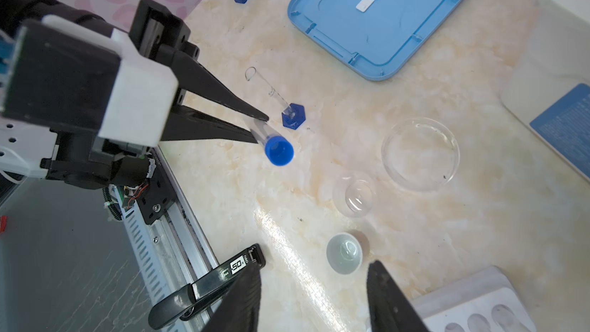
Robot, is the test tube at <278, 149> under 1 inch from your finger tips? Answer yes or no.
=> No
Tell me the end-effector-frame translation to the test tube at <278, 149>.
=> Left by 1.7 cm; up by 2.1 cm; forward by 5.9 cm
